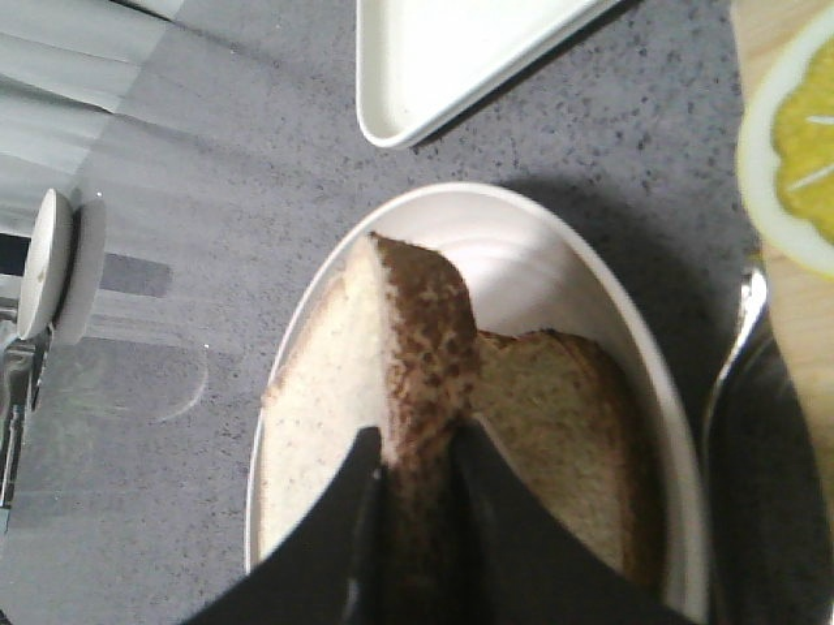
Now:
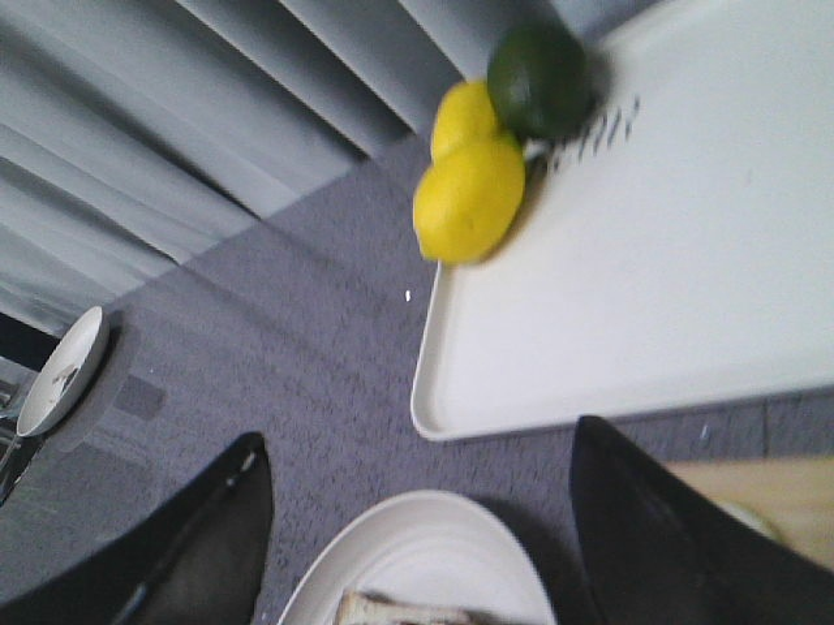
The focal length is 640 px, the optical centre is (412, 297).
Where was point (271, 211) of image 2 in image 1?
[178, 5]
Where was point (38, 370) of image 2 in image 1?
[22, 275]
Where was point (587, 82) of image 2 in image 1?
out of view
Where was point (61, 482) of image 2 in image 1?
[66, 373]
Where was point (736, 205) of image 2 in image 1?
out of view
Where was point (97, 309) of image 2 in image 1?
[50, 192]
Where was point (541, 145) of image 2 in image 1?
out of view
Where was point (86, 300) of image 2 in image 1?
[44, 191]
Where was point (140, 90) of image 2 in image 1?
out of view
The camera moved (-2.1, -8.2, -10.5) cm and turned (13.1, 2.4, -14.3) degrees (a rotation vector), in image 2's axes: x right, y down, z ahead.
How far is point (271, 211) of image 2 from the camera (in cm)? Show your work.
Same point in image 1: (178, 5)
Lens distortion: small
Without the rotation = (178, 5) rotated by (-13.1, -2.4, 14.3) degrees = (225, 117)
Parallax in y = 117 − 211 = -94 px
Pixels from centre = 117 − 297 = -180 px
Depth = (focal length × move down − pixels from centre × move ahead) / parallax = (640 × (-8.2) − (-180) × (-10.5)) / (-94) = (-5248 − 1890) / (-94) = -7138 / (-94) = 75.9 cm
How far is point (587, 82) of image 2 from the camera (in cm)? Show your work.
Same point in image 1: out of view, so can't triangulate
Depth by eye ≈ 41.1 cm
